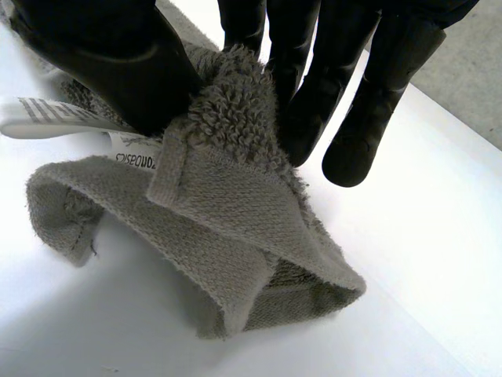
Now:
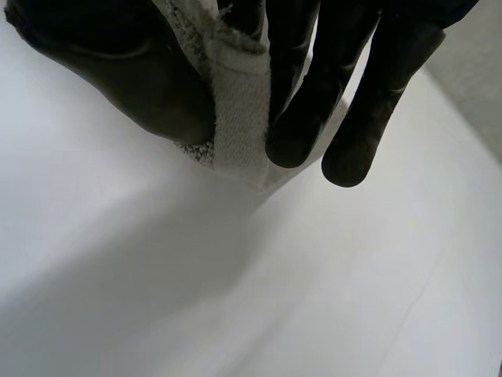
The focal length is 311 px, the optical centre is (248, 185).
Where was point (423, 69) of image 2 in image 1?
[439, 105]
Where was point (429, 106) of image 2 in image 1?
[464, 139]
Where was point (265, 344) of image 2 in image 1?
out of view
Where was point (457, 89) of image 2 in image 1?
[480, 120]
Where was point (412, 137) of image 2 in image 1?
[471, 174]
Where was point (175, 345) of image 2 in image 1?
out of view
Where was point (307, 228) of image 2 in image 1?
[431, 318]
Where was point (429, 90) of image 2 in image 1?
[455, 124]
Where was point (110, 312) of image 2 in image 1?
out of view
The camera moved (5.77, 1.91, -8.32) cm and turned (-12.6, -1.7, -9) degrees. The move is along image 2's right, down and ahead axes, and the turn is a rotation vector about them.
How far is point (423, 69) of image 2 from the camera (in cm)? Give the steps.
In image 1: (439, 105)
Lens distortion: small
With the camera's turn undone = (439, 105) rotated by (12.6, 1.7, 9) degrees = (484, 60)
Parallax in x = 484 - 423 = 61 px
Pixels from centre = 484 - 248 = 236 px
Depth = (focal length * move right - pixels from centre * move ahead) / parallax = (311 * 5.77 - 236 * (-8.32)) / 61 = (1794.47 - (-1963.52)) / 61 = 3757.99 / 61 = 61.6 cm
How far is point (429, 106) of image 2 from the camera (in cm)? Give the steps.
In image 1: (464, 139)
Lens distortion: small
With the camera's turn undone = (464, 139) rotated by (12.6, 1.7, 9) degrees = (499, 103)
Parallax in x = 499 - 429 = 70 px
Pixels from centre = 499 - 248 = 251 px
Depth = (focal length * move right - pixels from centre * move ahead) / parallax = (311 * 5.77 - 251 * (-8.32)) / 70 = (1794.47 - (-2088.32)) / 70 = 3882.79 / 70 = 55.5 cm
